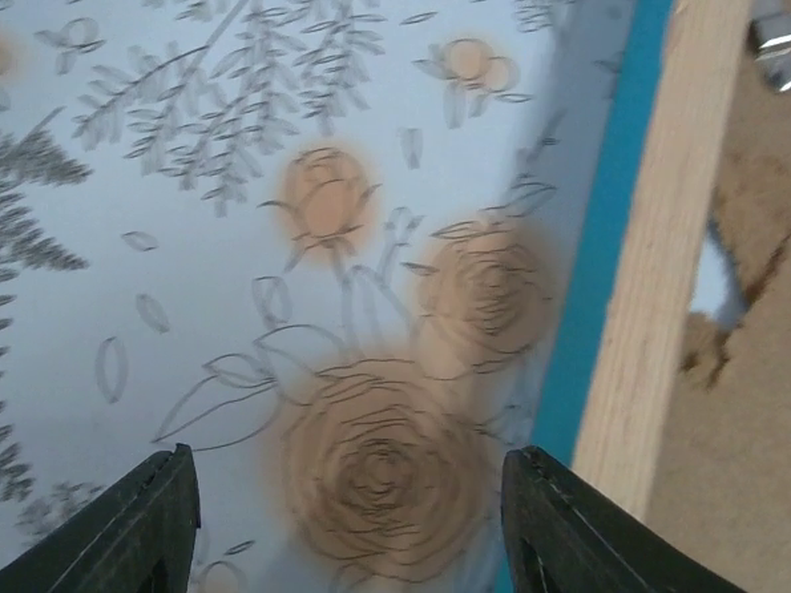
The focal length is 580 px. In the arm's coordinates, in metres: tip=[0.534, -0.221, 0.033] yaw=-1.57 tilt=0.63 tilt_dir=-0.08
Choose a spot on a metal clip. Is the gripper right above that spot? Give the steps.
Metal clip: at (775, 24)
Where the gripper would land: (343, 465)
Offset right in the picture ≈ 0.097 m
Offset up in the picture ≈ 0.093 m
Picture right, in the arm's axes = (cos(yaw), sin(yaw)) = (cos(-1.57), sin(-1.57)) = (0.001, -1.000)
Picture up, in the arm's axes = (-sin(yaw), cos(yaw)) = (1.000, 0.001)
Move = offset right · picture right + offset up · picture up = 0.097 · (0.001, -1.000) + 0.093 · (1.000, 0.001) = (0.093, -0.097) m
Target = tip + move = (0.534, -0.221) + (0.093, -0.097) = (0.627, -0.318) m
Distance to move = √(0.093² + (-0.097)²) = 0.134 m
Lined up (within 0.02 m)? 0.134 ≥ 0.02, so no
